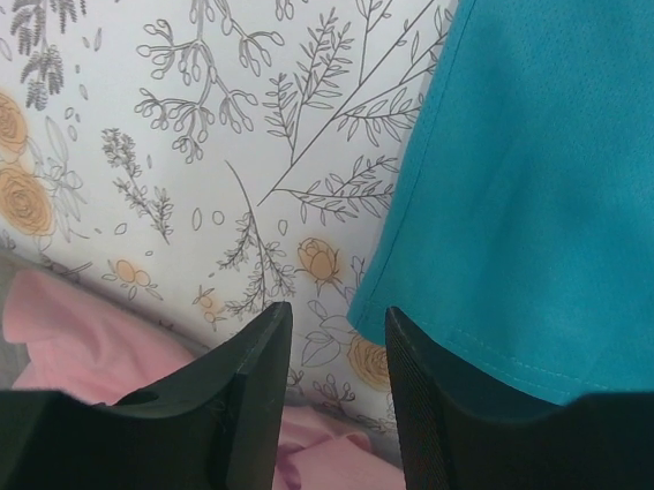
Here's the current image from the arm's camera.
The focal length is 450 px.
Input: Along the gripper's forward direction, how far do the fingertips have left to the teal fabric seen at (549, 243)?
Output: 0.021 m.
Input: Am I, at my fingertips, closer than 0.06 m to the cloth seen at (96, 353)?
A. No
B. Yes
Output: A
Input: Is it a move to the right to line the TCP up with the teal fabric?
A. Yes
B. No
Output: A
